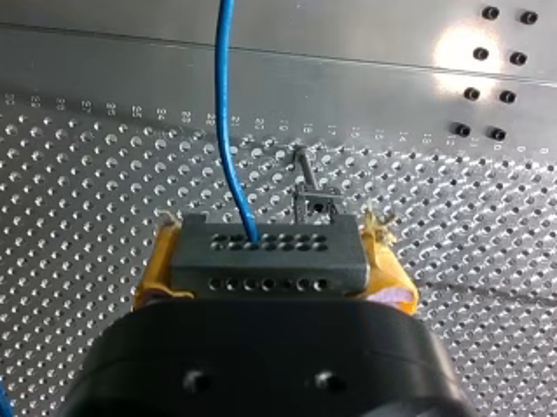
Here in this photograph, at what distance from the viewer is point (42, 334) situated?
1.739 ft

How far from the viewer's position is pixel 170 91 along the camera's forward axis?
0.45 m

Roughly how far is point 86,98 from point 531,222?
41.4 centimetres

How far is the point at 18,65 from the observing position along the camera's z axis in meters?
0.44

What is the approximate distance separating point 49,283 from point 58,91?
0.19 m

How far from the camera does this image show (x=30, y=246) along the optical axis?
1.624 ft

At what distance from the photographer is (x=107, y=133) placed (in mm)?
458

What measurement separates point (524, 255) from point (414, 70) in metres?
0.21

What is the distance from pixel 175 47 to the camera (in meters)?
0.43

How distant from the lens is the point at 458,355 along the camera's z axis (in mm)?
548

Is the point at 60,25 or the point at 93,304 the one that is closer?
the point at 60,25

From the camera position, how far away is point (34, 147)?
0.46 meters

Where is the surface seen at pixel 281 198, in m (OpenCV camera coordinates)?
(0.003, -0.010, 0.482)

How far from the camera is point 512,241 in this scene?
0.50 m

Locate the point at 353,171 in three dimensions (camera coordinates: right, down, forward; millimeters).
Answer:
(67, -33, 474)

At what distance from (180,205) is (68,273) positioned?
0.433 feet

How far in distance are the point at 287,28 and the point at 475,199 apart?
0.23 m

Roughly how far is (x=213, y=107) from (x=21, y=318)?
290mm

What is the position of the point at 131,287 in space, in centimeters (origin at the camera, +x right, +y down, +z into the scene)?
(-14.4, 7.7, 51.3)

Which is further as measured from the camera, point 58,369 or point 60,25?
point 58,369
